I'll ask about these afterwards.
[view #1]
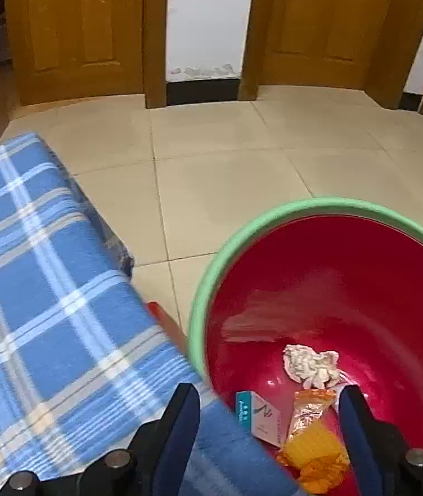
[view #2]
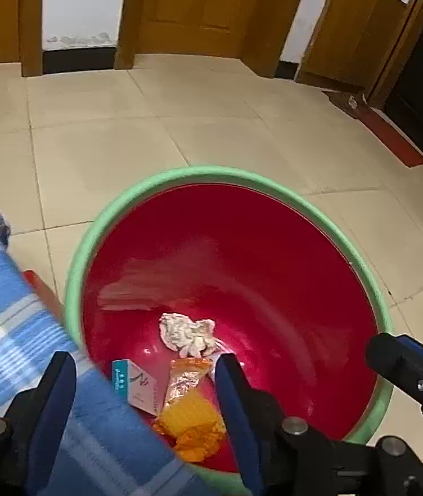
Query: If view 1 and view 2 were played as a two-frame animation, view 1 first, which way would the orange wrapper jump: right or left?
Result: left
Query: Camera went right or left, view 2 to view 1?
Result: left
